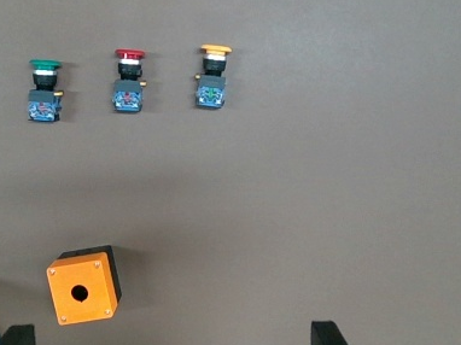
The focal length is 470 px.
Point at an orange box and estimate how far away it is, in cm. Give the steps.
Location: (82, 276)
Endpoints: (51, 291), (117, 280)
Apparent size = √((117 - 51)² + (291 - 280)²) = 67 px
Actual size ≈ 8.5 cm
Distance = focal length · actual size / apparent size = 470 · 8.5 / 67 = 59.6 cm
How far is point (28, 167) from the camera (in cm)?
63.5
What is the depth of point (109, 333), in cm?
66.7
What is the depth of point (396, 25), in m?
0.600
